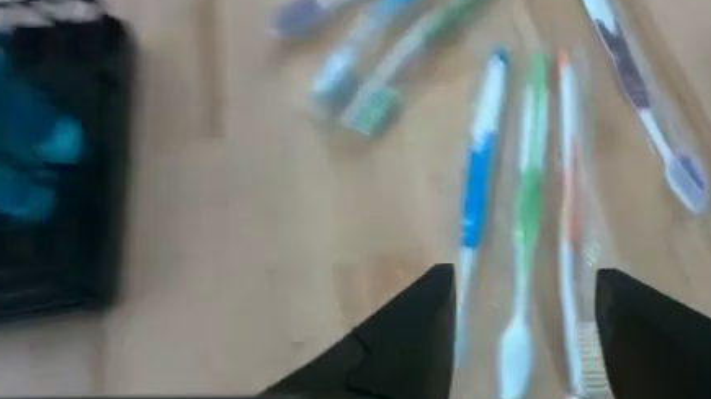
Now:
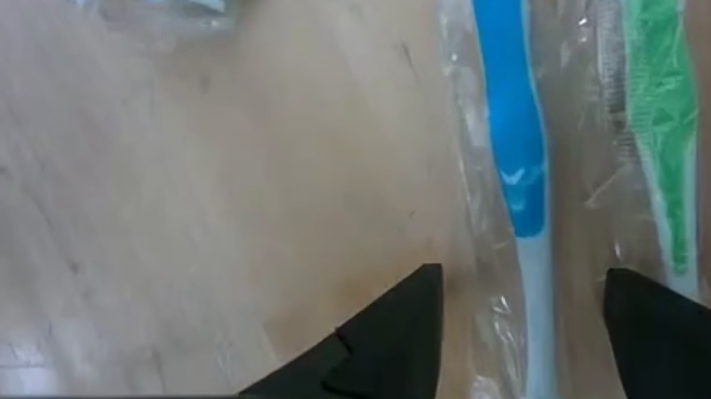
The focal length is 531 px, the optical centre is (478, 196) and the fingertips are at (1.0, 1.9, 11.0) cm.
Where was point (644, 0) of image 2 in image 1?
[529, 183]
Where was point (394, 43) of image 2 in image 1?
[435, 170]
